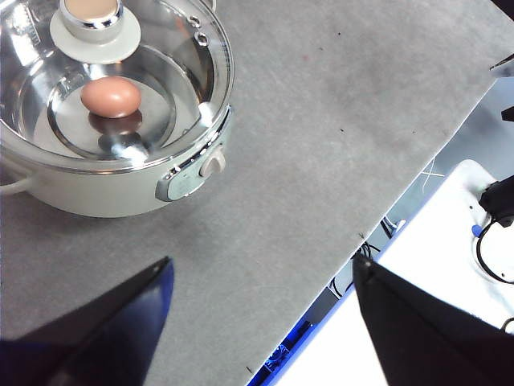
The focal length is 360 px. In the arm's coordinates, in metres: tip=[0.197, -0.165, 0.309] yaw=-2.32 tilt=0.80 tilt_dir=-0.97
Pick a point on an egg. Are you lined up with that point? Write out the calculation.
Egg: pixel (111, 96)
Spot straight below the gripper: (204, 326)
Gap right in the picture ≈ -0.115 m
Gap up in the picture ≈ 0.215 m
Picture right, in the arm's axes = (cos(yaw), sin(yaw)) = (cos(-2.32), sin(-2.32)) = (-0.681, -0.732)
Picture up, in the arm's axes = (-sin(yaw), cos(yaw)) = (0.732, -0.681)
Move = gap right × picture right + gap up × picture up = -0.115 × (-0.681, -0.732) + 0.215 × (0.732, -0.681) = (0.236, -0.062) m
Target = tip + move = (0.197, -0.165) + (0.236, -0.062) = (0.433, -0.227) m
Length of the move = √(0.236² + (-0.062)²) = 0.244 m
Lined up (within 0.02 m)? 0.244 ≥ 0.02, so no
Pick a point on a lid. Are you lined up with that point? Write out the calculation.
Lid: pixel (179, 67)
Spot straight below the gripper: (204, 326)
Gap right in the picture ≈ -0.053 m
Gap up in the picture ≈ 0.289 m
Picture right, in the arm's axes = (cos(yaw), sin(yaw)) = (cos(-2.32), sin(-2.32)) = (-0.681, -0.732)
Picture up, in the arm's axes = (-sin(yaw), cos(yaw)) = (0.732, -0.681)
Move = gap right × picture right + gap up × picture up = -0.053 × (-0.681, -0.732) + 0.289 × (0.732, -0.681) = (0.248, -0.158) m
Target = tip + move = (0.197, -0.165) + (0.248, -0.158) = (0.445, -0.323) m
Length of the move = √(0.248² + (-0.158)²) = 0.294 m
Lined up (within 0.02 m)? 0.294 ≥ 0.02, so no
